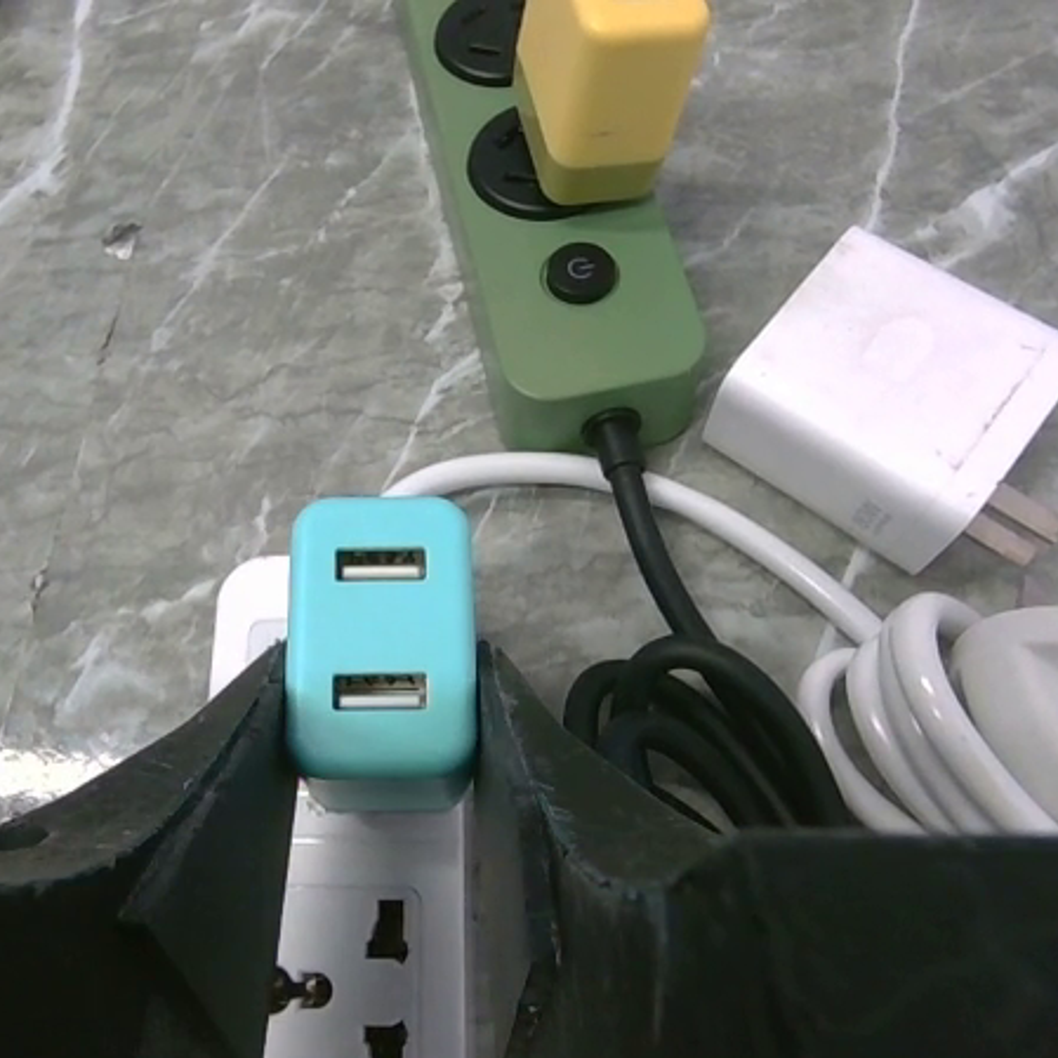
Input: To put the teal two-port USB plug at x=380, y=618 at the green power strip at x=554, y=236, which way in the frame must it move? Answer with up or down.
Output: up
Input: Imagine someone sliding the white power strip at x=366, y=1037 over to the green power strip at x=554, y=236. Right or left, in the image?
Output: right
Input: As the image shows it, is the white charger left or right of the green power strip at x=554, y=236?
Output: right
